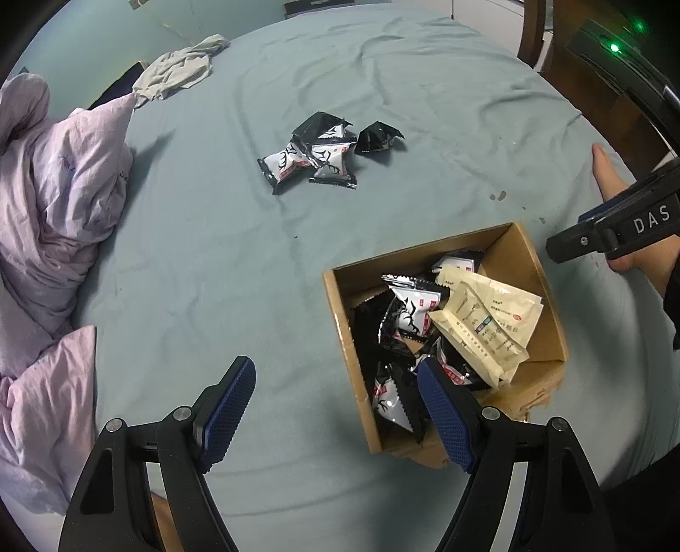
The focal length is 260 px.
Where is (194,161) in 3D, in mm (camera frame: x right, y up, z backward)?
(-221, 197, -329)

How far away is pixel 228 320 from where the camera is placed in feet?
0.843

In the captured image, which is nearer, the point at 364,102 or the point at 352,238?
the point at 352,238

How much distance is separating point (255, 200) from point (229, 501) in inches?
14.10

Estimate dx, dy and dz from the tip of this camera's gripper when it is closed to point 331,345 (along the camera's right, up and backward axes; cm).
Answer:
(-0.5, -1.8, -11.0)

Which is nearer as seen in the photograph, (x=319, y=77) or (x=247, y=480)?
(x=247, y=480)

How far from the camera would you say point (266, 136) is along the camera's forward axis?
321mm

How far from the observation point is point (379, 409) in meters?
0.168

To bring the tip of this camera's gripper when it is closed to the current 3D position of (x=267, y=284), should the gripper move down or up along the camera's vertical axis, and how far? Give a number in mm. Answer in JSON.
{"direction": "up", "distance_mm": 40}

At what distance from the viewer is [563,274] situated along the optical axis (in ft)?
0.750

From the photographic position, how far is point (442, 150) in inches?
11.16

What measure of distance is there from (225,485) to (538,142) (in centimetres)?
63.4

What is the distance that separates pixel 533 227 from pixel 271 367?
33.6 cm

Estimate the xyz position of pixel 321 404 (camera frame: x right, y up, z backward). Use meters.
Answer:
(-0.014, -0.107, -0.228)

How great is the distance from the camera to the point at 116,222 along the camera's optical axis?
1.053ft

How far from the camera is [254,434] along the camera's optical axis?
0.225 m

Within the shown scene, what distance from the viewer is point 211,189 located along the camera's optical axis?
0.307 metres

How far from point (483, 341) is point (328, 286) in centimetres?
13.0

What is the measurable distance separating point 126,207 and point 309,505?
0.516m

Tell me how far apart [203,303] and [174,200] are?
0.178 meters

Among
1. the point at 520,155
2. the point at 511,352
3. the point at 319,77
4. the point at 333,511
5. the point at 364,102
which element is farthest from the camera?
the point at 319,77

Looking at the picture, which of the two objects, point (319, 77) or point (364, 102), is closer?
point (364, 102)

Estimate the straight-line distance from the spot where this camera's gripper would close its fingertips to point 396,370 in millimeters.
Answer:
56

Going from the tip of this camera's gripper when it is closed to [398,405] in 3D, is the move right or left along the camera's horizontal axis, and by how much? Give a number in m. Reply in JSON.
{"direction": "right", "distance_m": 0.040}

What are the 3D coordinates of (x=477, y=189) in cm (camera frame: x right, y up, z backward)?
(16.8, 12.0, -26.6)

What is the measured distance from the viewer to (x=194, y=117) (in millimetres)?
372

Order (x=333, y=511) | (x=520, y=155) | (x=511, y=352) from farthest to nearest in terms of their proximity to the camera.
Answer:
(x=520, y=155)
(x=333, y=511)
(x=511, y=352)
